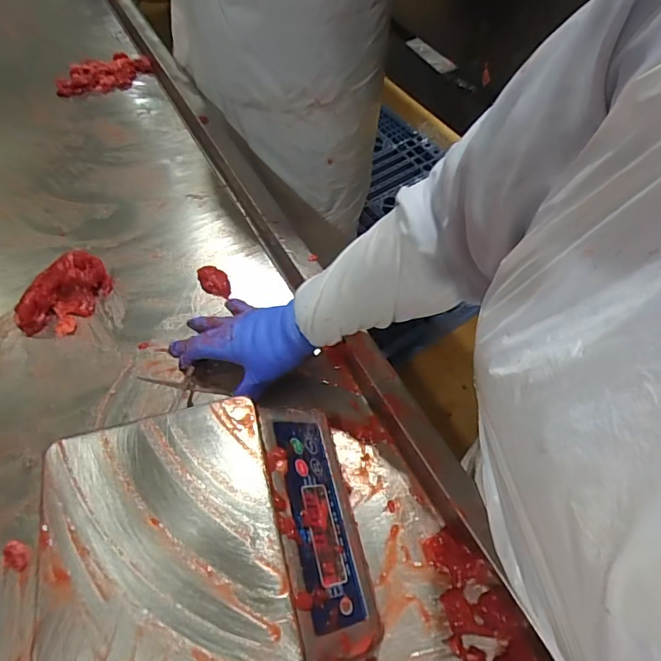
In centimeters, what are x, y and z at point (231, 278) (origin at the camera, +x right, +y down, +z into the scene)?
(-14.2, -7.4, 65.9)

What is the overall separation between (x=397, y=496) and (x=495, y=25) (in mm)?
1081

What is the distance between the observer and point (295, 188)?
0.91 meters

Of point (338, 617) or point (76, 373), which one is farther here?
point (76, 373)

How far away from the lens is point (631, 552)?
0.613 ft

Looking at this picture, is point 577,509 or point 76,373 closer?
point 577,509

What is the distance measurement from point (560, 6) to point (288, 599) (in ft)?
4.20

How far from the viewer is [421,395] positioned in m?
1.35

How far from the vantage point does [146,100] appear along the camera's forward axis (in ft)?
2.87

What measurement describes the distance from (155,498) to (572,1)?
127.8cm

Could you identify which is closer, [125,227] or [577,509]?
[577,509]

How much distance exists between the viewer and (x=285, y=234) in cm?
65.6

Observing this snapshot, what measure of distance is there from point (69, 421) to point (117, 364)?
85mm

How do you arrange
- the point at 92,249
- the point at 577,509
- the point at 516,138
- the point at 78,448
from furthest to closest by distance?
the point at 92,249, the point at 78,448, the point at 516,138, the point at 577,509

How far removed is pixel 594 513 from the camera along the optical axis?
20.5cm

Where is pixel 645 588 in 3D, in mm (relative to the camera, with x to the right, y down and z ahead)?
(121, 99, 182)

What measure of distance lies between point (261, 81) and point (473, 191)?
1.790 feet

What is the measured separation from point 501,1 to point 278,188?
0.66m

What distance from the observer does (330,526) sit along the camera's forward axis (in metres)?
0.45

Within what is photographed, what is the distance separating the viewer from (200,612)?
0.36 metres

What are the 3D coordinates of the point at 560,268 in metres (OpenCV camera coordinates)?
(0.118, -0.032, 0.237)

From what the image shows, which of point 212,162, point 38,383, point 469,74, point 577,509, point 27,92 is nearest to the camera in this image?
point 577,509

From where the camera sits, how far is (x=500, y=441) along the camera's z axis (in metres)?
0.29
